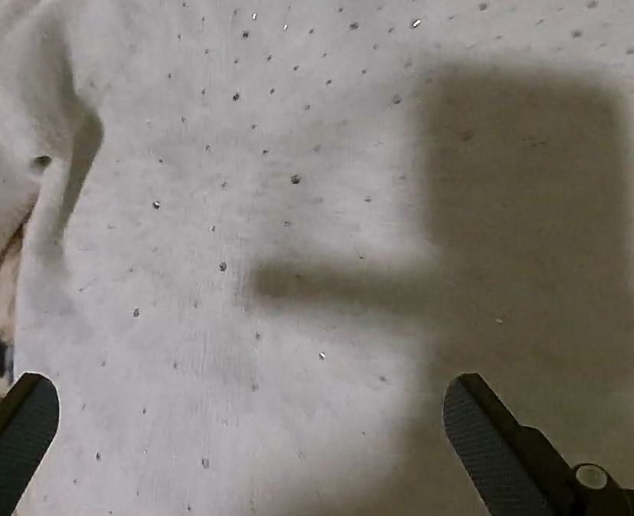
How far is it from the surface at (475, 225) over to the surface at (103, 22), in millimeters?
196mm

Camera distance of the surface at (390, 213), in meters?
0.173m

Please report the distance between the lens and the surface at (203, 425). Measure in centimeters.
18.4cm

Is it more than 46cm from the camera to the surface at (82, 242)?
no

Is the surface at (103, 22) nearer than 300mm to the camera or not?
yes

